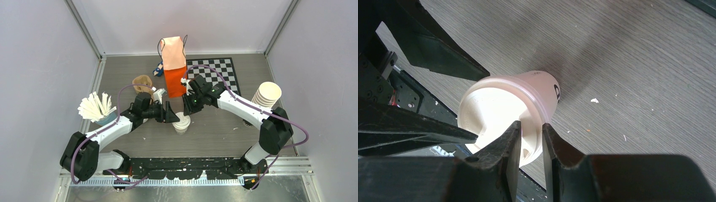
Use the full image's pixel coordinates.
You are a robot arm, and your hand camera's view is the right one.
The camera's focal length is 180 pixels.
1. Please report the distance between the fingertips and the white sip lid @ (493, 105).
3.5 centimetres.
